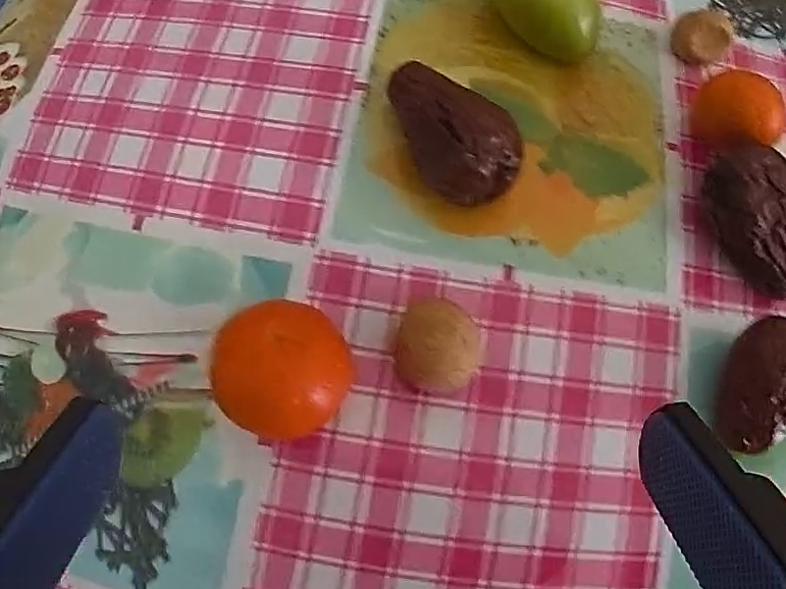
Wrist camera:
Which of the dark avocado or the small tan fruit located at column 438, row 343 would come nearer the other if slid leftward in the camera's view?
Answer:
the dark avocado
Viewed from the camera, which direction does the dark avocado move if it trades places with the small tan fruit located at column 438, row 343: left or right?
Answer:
left
